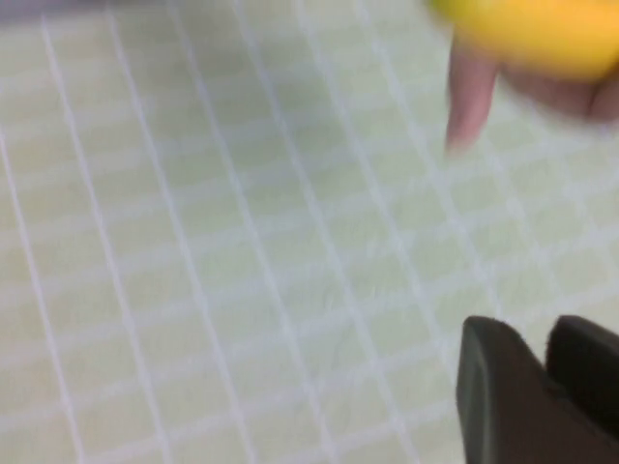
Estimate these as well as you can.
Q1. How far is the spot at pixel (437, 145) away from the spot at pixel (368, 101)? Measure in cm. Answer in JSON.
A1. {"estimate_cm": 6.4}

Q2. Okay, the spot at pixel (223, 357) versus the spot at pixel (612, 362): which one's closer to the camera? Answer in JSON.
A2. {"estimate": "spot at pixel (612, 362)"}

Q3. Depth estimate for the spot at pixel (437, 145), please. Measure in cm. Answer in JSON.
A3. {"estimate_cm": 46.1}

